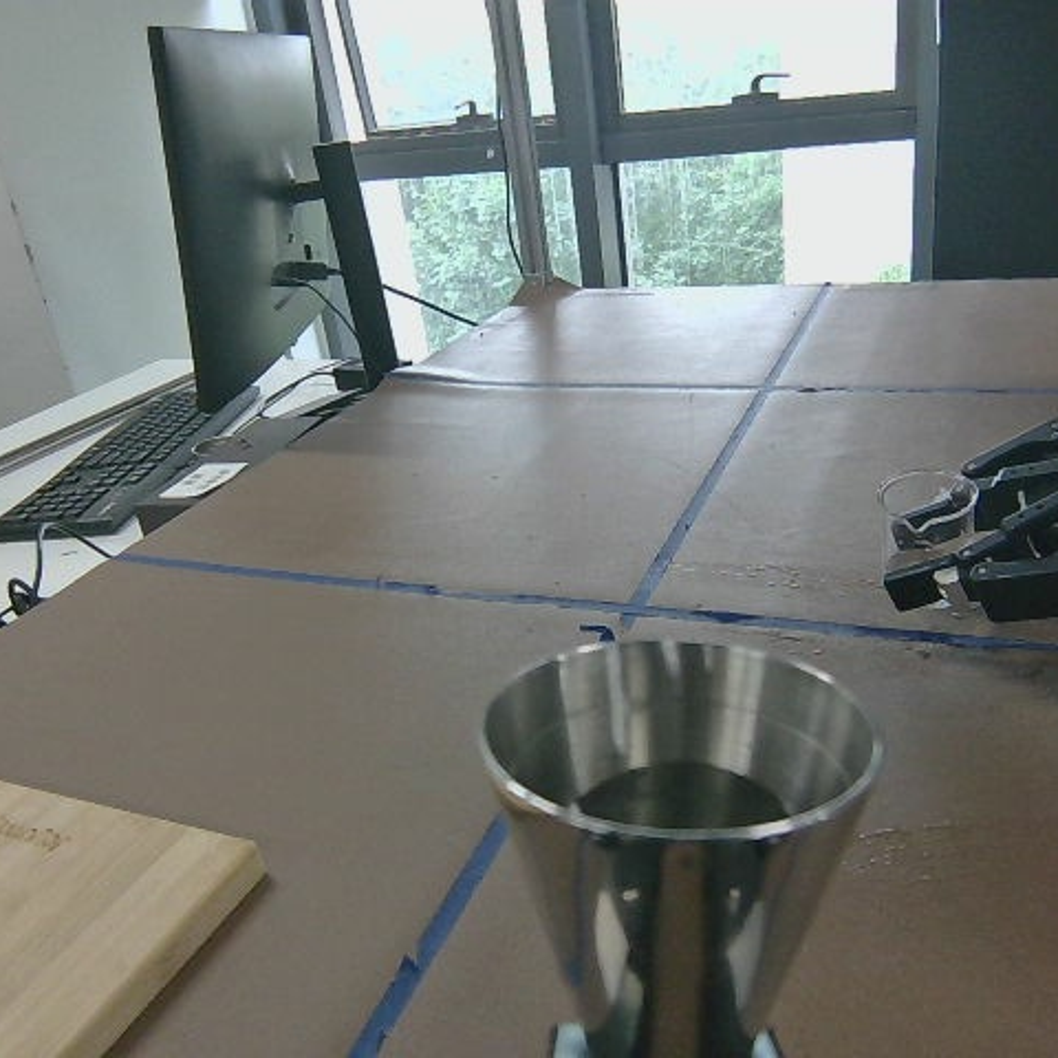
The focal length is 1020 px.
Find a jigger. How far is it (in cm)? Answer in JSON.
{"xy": [684, 783], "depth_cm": 20.4}
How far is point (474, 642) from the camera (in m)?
0.590
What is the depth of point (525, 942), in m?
0.388
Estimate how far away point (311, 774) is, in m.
0.493
